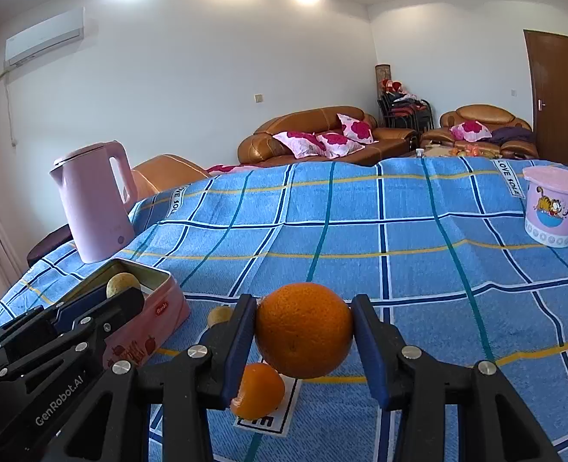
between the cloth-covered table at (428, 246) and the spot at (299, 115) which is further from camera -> the spot at (299, 115)
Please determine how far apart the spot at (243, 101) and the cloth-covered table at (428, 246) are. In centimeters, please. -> 271.1 cm
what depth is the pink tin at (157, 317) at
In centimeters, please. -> 21.8 cm
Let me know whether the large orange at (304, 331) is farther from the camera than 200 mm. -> nope
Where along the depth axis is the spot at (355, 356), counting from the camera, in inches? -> 6.9 in
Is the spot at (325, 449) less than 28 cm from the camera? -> yep
